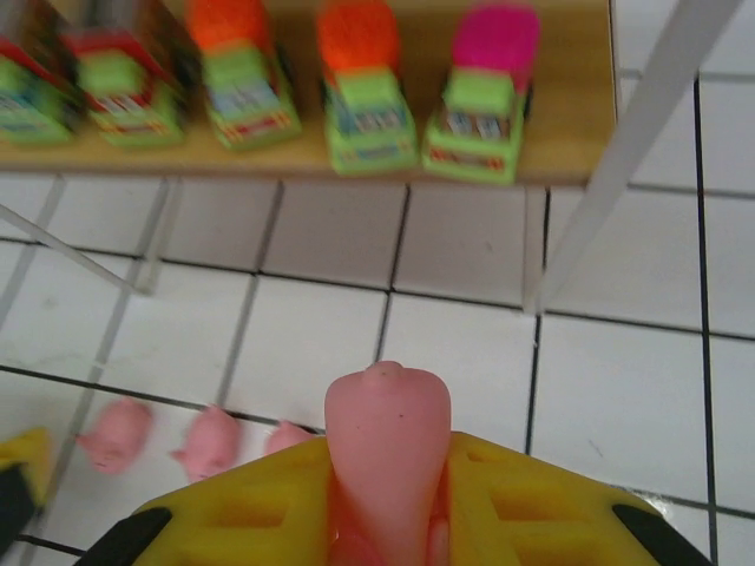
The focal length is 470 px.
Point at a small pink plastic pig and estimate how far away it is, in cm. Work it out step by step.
Pixel: (116, 441)
Edges: (99, 416), (139, 454)
Size in the image = √((139 - 99)² + (454 - 416)²) = 55 px
Physical size ≈ 3.5 cm
Distance from the camera = focal length · physical size / size in the image = 470 · 3.5 / 55 = 29.9 cm
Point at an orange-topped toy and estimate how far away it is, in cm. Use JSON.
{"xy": [244, 71], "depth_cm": 15.5}
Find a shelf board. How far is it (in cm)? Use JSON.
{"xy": [570, 126], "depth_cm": 15.8}
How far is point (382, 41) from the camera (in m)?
0.144
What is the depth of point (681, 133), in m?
0.334
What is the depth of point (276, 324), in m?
0.327
